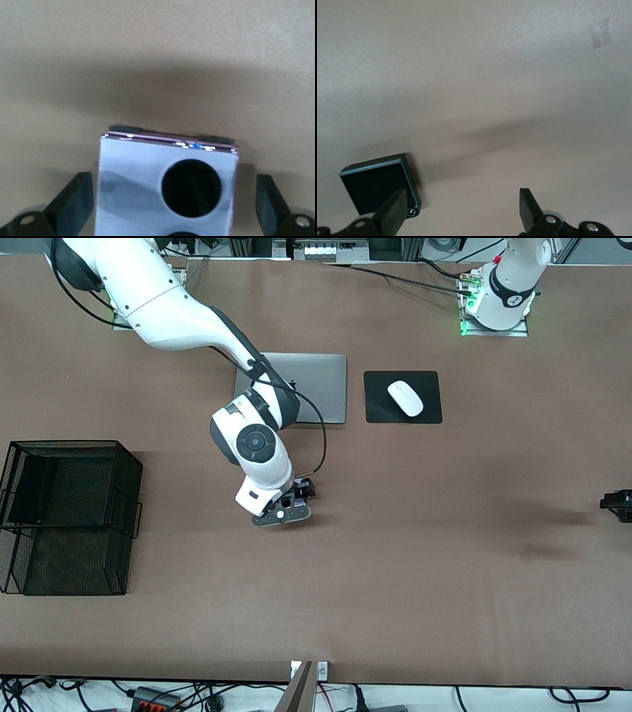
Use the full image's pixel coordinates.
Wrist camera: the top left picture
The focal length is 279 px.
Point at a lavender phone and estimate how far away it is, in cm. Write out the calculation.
Location: (167, 191)
Edges: (98, 187), (233, 196)
Size in pixels = sqrt((233 - 98)^2 + (196 - 187)^2) = 135 px
True size ≈ 7.2 cm
Distance = focal length * true size / size in pixels = 279 * 7.2 / 135 = 14.9 cm
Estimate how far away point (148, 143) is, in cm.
14.7
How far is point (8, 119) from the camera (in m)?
0.168
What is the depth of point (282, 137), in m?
0.159
